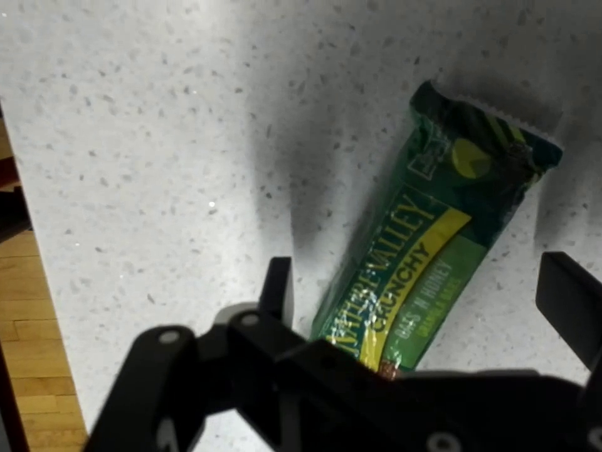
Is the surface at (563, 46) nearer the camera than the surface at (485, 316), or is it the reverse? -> the surface at (563, 46)
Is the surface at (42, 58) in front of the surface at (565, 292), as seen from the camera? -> nope
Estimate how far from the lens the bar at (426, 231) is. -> 0.149 meters
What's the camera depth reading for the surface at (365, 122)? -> 0.162 meters
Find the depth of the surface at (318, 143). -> 0.165 meters
